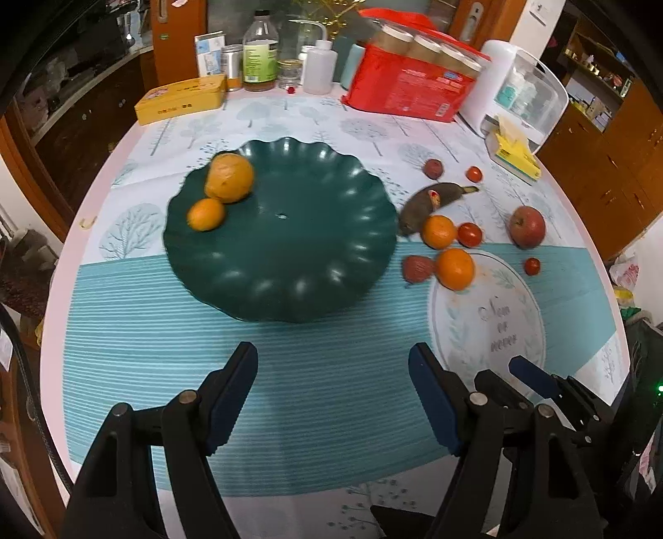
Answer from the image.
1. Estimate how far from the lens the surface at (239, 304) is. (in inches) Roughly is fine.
approximately 8in
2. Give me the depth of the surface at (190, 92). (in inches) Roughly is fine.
approximately 13in
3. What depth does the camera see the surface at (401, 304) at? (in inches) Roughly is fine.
approximately 10in
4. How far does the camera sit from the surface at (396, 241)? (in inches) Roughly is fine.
approximately 9in
